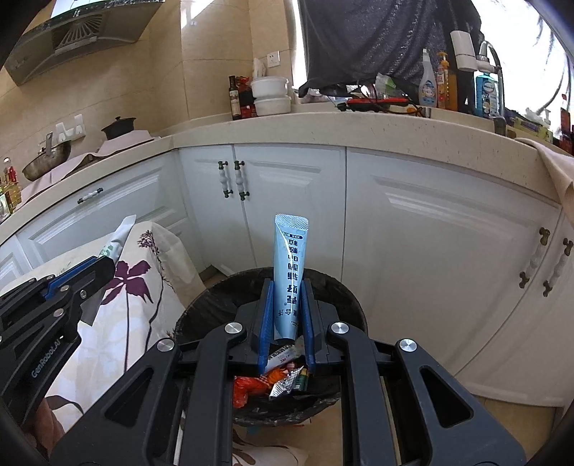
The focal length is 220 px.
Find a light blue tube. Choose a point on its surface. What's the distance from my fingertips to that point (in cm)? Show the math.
Where the fingertips would meet: at (289, 292), depth ≈ 12.9 cm
Light blue tube: at (291, 228), depth ≈ 14.8 cm
Forward = object depth − fingertip depth = 14.8 − 12.9 = 1.9 cm
Right of the fingertips ≈ 0.1 cm
Down from the fingertips ≈ -3.8 cm
Straight-line distance = √(forward² + right² + down²) = √(1.9² + 0.1² + (-3.8)²) = 4.2 cm
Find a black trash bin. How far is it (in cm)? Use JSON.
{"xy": [216, 306], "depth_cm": 35.1}
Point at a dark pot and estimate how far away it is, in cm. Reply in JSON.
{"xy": [120, 127], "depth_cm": 75.4}
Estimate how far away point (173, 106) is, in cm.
90.7
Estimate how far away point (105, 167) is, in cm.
58.3
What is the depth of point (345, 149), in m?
0.385
